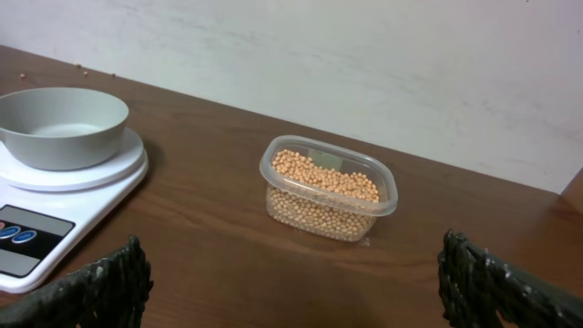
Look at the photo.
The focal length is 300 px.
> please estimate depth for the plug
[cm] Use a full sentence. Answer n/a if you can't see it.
n/a
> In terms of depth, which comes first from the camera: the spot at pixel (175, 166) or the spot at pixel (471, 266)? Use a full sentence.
When the spot at pixel (175, 166) and the spot at pixel (471, 266) are compared by distance to the camera, the closer is the spot at pixel (471, 266).
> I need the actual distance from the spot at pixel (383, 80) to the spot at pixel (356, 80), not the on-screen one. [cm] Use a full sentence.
The direct distance between the spot at pixel (383, 80) and the spot at pixel (356, 80) works out to 5.1 centimetres.
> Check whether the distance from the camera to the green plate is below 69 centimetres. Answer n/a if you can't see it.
n/a
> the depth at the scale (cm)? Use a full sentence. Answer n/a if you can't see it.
The image puts the scale at a depth of 27.8 centimetres.
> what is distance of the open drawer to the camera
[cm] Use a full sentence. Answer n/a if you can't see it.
n/a
